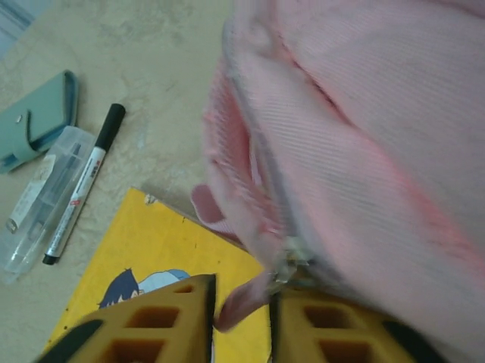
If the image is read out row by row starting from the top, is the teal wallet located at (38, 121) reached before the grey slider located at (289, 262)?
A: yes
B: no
A
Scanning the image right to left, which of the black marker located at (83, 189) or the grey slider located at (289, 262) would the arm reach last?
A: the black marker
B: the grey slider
A
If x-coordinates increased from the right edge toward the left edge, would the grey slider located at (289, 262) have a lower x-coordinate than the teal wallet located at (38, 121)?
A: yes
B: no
A
